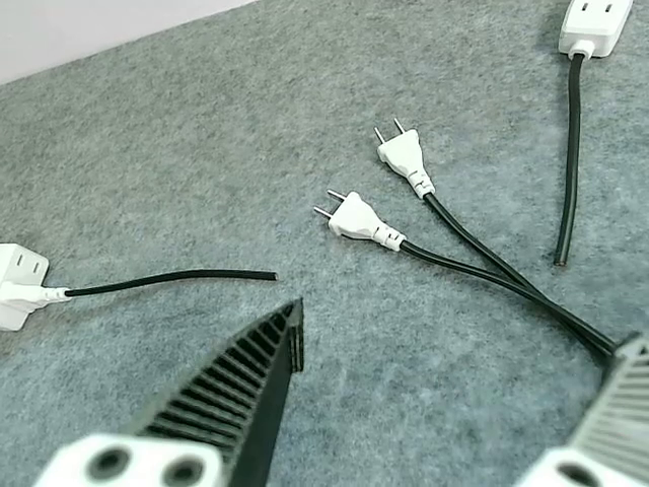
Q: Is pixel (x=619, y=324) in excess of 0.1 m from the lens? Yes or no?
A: Yes.
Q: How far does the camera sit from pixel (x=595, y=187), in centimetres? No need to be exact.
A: Roughly 22 cm.
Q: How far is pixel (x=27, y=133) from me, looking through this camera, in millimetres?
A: Roughly 393 mm.
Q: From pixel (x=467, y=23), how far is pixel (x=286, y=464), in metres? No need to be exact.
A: Roughly 0.29 m.
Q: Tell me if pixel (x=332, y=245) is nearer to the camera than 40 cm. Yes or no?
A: Yes.
